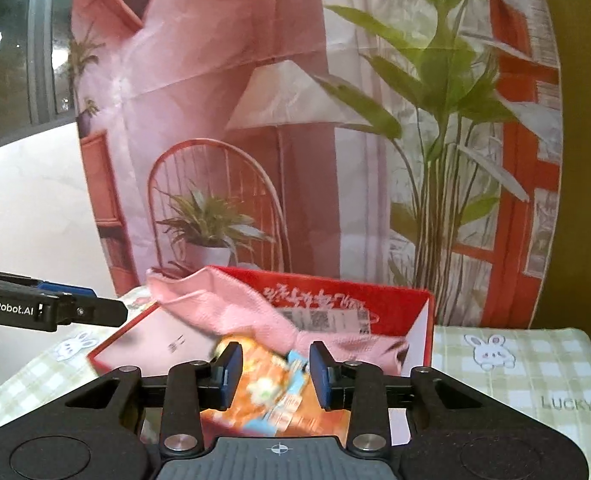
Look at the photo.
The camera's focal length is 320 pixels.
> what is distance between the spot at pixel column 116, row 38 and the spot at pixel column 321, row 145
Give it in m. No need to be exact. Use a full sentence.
From the spot at pixel column 116, row 38 to the spot at pixel column 321, row 145 it is 0.68 metres.
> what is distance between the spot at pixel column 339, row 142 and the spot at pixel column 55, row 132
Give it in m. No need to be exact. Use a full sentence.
From the spot at pixel column 339, row 142 to the spot at pixel column 55, row 132 it is 1.07 metres.
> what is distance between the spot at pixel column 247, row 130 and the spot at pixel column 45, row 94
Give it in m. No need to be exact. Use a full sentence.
From the spot at pixel column 247, row 130 to the spot at pixel column 45, row 94 it is 1.09 metres.
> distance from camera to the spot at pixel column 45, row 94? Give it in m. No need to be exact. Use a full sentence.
Relative to the camera, the spot at pixel column 45, row 94 sits at a depth of 0.94 metres.
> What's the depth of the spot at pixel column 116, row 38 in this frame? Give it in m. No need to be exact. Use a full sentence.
In this image, the depth of the spot at pixel column 116, row 38 is roughly 0.66 metres.
